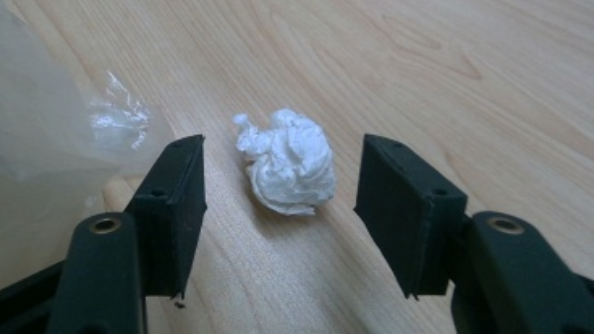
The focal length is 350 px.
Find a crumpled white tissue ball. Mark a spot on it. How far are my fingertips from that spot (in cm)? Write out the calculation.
Where the fingertips would meet: at (281, 159), depth ≈ 11.2 cm
Crumpled white tissue ball: at (287, 161), depth ≈ 11.8 cm
Forward = object depth − fingertip depth = 11.8 − 11.2 = 0.6 cm
Right of the fingertips ≈ 0.3 cm
Down from the fingertips ≈ 0.1 cm
Total distance = √(forward² + right² + down²) = √(0.6² + 0.3² + 0.1²) = 0.7 cm
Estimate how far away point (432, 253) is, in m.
0.07
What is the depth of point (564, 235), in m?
0.13
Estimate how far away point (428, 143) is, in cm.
15.0
